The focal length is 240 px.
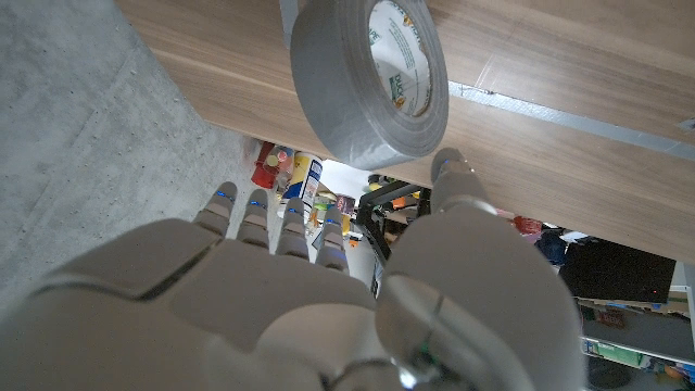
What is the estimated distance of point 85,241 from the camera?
1.106 ft

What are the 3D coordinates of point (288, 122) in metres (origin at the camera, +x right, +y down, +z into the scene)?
(-0.097, -0.130, 0.426)

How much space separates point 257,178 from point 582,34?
752mm

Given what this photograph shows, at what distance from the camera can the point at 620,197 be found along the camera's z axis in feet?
1.246

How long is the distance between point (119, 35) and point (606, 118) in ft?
1.938

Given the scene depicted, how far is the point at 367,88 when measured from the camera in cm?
14.8

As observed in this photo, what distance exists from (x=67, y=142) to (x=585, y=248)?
4.142 ft

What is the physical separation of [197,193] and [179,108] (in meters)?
0.194

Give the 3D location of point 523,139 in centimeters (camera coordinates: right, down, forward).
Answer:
(24.2, -7.6, 32.1)

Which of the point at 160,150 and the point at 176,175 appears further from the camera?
the point at 176,175

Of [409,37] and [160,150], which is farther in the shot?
[160,150]

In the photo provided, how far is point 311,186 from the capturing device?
2.589 ft

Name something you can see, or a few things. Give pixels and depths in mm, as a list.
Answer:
- tape [369, 75]: 150 mm

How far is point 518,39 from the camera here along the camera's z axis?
214mm

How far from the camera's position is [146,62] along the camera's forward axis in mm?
357

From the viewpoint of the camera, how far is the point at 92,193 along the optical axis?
330 mm

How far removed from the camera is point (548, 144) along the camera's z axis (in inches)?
12.54

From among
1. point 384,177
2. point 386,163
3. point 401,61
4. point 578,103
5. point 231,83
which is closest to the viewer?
point 386,163
